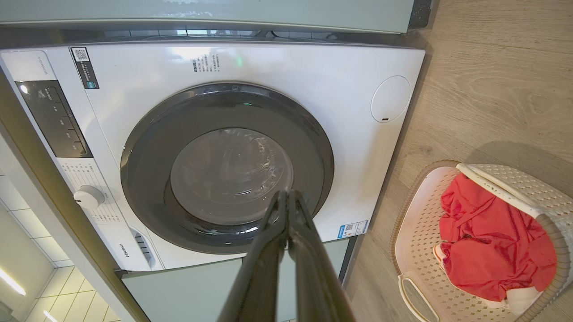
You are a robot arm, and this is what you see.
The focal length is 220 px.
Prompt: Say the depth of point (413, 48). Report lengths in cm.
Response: 49.8 centimetres.

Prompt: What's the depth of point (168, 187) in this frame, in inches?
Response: 20.2 inches.

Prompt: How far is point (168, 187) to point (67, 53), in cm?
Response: 30.8 centimetres.

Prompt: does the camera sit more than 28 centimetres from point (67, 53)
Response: Yes.

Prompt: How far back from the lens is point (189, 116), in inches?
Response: 16.4 inches.

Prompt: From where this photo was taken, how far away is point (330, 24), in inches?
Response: 17.3 inches.

